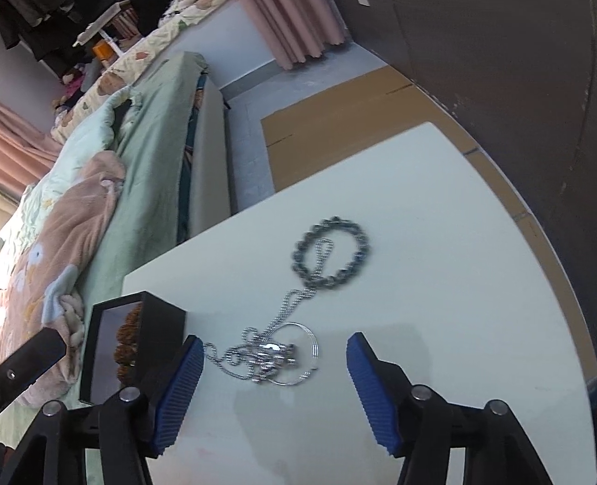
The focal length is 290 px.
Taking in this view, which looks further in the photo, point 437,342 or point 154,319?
point 154,319

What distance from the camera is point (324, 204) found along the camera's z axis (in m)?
0.27

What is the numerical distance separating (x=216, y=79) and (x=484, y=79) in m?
1.45

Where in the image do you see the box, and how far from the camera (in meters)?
[162,331], 0.239 meters

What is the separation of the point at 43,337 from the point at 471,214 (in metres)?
0.31

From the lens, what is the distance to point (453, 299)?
0.18 meters

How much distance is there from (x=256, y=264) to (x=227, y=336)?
0.243 feet

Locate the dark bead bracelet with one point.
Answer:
(332, 254)

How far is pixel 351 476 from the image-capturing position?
0.14 m

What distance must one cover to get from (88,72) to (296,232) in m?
2.45

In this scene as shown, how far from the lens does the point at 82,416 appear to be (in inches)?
2.23

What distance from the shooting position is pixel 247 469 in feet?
0.56

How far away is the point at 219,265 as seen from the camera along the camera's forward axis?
293 millimetres

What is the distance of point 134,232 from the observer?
0.45 metres

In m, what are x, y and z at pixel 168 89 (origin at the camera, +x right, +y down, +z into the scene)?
(-0.450, -0.560, 0.845)

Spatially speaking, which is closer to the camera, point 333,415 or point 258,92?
point 333,415

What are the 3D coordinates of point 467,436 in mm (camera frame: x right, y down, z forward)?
(52, 55, 58)

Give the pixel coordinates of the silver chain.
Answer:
(274, 357)

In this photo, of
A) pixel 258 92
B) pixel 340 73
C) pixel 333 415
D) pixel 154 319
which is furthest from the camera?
pixel 258 92

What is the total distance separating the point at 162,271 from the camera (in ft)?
1.08
